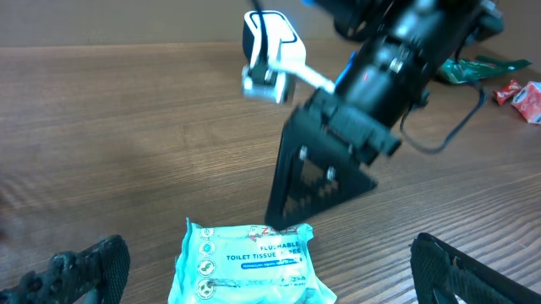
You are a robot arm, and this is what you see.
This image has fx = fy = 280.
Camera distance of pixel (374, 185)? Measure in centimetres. 16 cm
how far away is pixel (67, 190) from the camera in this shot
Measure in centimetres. 28 cm
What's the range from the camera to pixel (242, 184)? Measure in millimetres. 317 mm
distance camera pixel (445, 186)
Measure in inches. 14 in
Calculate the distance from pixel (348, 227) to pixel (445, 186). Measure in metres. 0.17 m
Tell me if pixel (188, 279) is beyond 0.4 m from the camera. no
